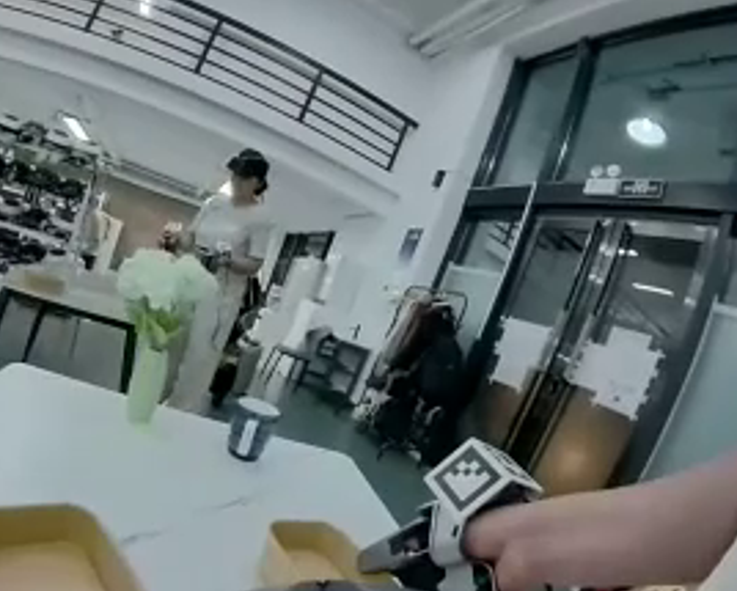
The surface at [342, 37] appears at a camera distance of 4.55 m.
The distance between the camera and the surface at [697, 273] comes out to 2.30 m.
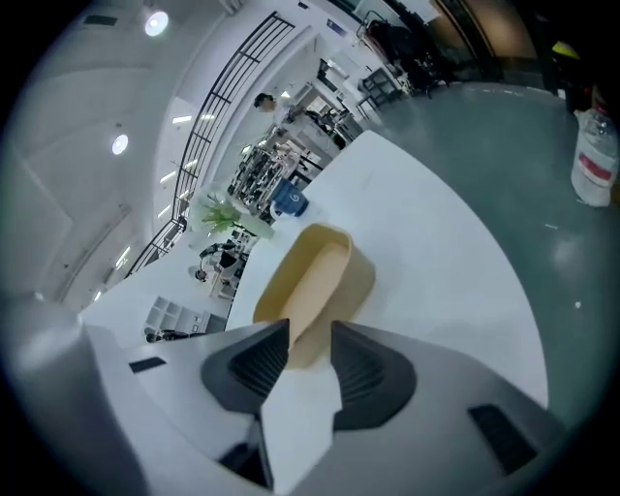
The surface at [371, 120] appears at a camera distance of 2.21 m.
The distance between the camera and the surface at [300, 314] comes out to 0.17 m.
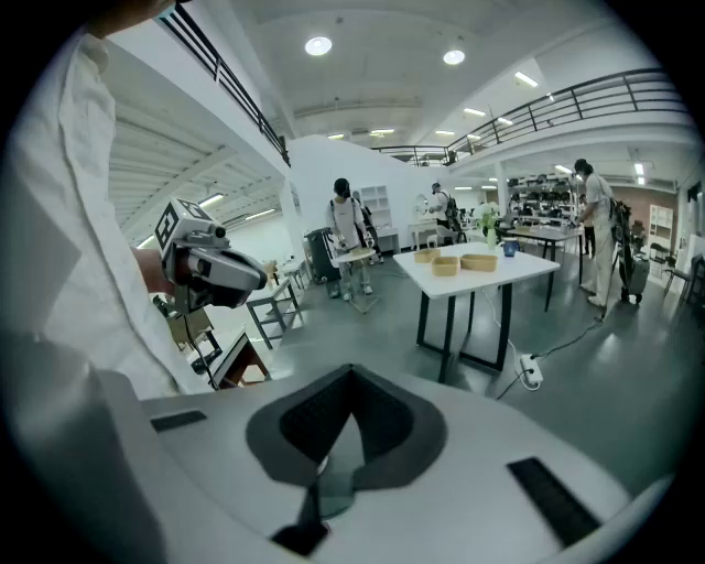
The surface at [263, 187] appears at a camera distance of 3.42 m.
The distance between the camera and the surface at [325, 294] comes out to 2.75 m.
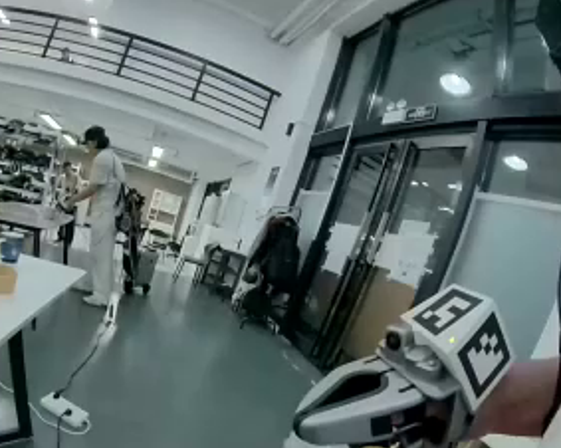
The surface at [294, 353] appears at a camera distance of 2.99 m.
The distance between the camera and the surface at [94, 72] comes out to 3.86 m.
